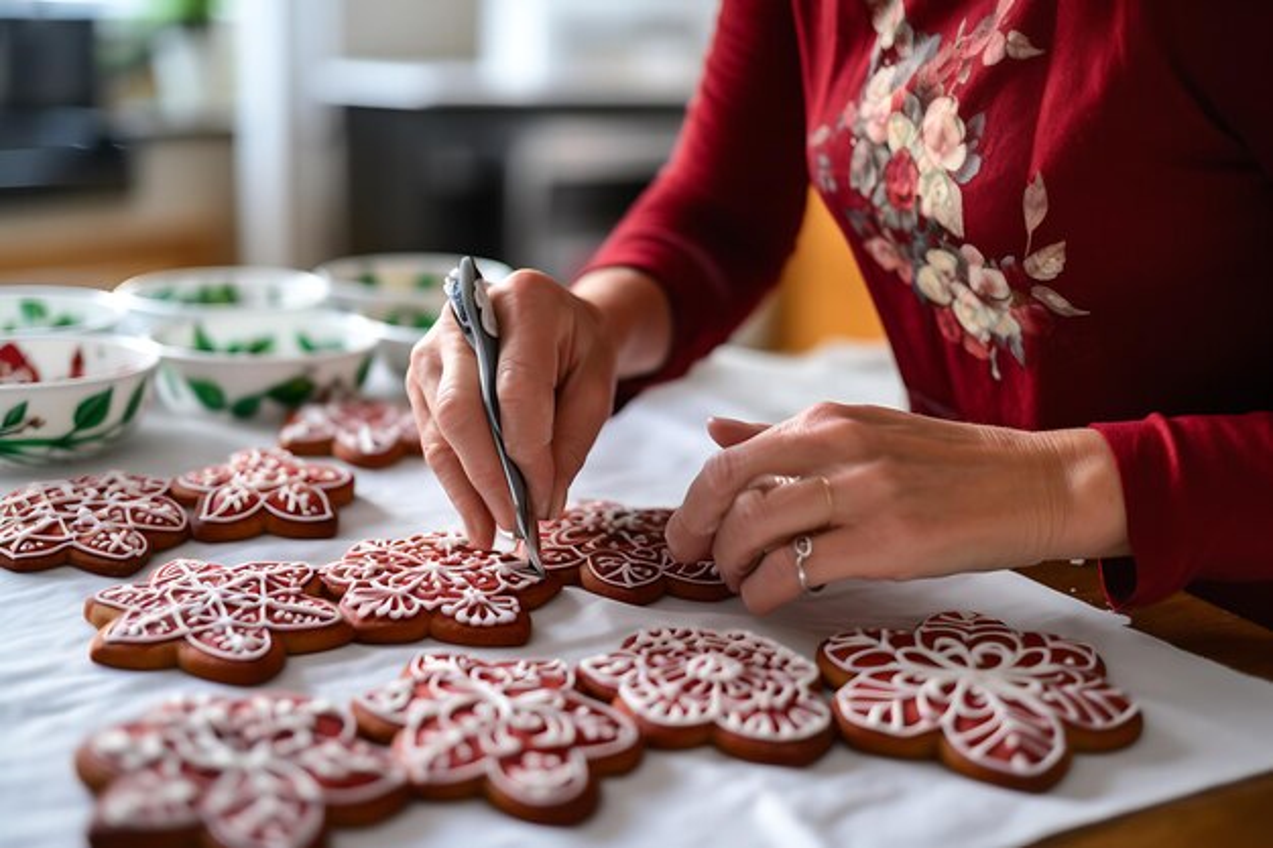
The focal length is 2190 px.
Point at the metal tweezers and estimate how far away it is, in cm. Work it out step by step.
Position in the image: (489, 358)
Opposite edges: (460, 261), (541, 574)
Apparent size = √((541 - 460)² + (574 - 261)²) = 323 px
Actual size ≈ 12.3 cm
Depth = focal length · actual size / apparent size = 2190 · 12.3 / 323 = 83.4 cm
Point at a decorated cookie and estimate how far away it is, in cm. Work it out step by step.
Position in the image: (977, 698)
Opposite edges: (822, 670), (1139, 722)
Apparent size = √((1139 - 822)² + (722 - 670)²) = 321 px
Actual size ≈ 10.2 cm
Depth = focal length · actual size / apparent size = 2190 · 10.2 / 321 = 69.6 cm
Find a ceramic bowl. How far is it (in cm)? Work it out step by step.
Position in the image: (263, 360)
Opposite edges: (159, 371), (375, 348)
Apparent size = √((375 - 159)² + (371 - 348)²) = 217 px
Actual size ≈ 9.8 cm
Depth = focal length · actual size / apparent size = 2190 · 9.8 / 217 = 98.9 cm
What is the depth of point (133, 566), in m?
0.788
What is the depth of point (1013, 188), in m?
0.815
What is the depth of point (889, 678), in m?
0.708
